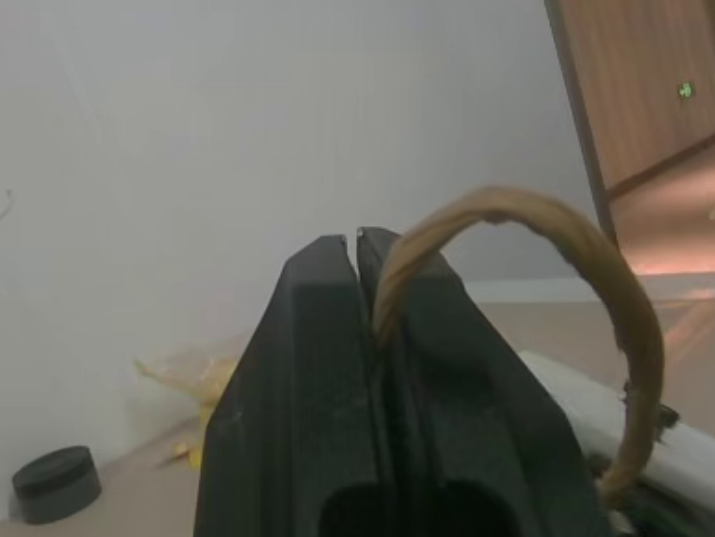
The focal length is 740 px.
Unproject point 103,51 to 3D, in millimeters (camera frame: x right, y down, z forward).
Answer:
(-260, -223, 718)

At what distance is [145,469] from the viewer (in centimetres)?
64.7

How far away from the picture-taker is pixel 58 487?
587 millimetres

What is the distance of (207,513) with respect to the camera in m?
0.06

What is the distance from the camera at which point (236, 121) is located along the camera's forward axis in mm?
804

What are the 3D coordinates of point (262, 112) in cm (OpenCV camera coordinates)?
(-10.9, -17.9, 82.5)

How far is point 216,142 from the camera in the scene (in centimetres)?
78.9

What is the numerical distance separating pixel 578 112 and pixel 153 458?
3.043 feet

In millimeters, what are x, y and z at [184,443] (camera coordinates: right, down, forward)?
(-155, 156, 657)

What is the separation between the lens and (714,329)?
0.63m

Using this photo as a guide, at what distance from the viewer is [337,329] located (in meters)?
0.07

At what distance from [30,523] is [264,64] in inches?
20.85

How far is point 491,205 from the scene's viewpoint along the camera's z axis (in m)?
0.07

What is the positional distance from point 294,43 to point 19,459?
0.54 metres

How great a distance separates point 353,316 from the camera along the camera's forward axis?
6.9 cm

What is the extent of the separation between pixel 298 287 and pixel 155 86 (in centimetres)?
73.2

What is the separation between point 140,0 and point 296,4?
0.647ft
